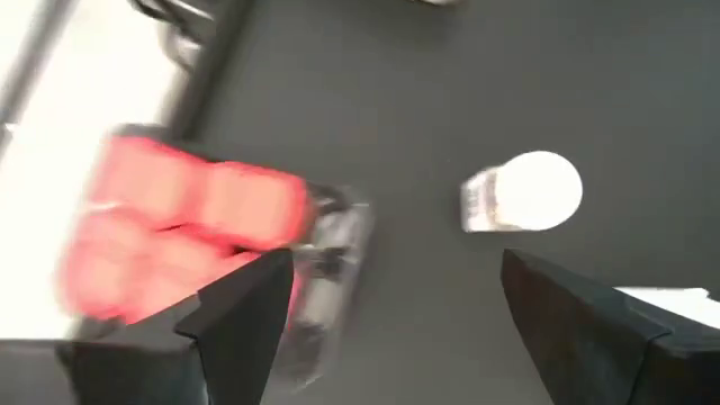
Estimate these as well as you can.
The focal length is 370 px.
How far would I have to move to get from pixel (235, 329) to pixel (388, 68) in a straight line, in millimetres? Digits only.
301
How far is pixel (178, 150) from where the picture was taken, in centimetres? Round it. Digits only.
24
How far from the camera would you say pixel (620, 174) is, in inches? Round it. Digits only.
12
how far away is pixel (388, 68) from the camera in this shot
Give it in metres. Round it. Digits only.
0.33
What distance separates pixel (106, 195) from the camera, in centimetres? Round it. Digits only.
24
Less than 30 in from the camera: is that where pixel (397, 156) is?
Yep.
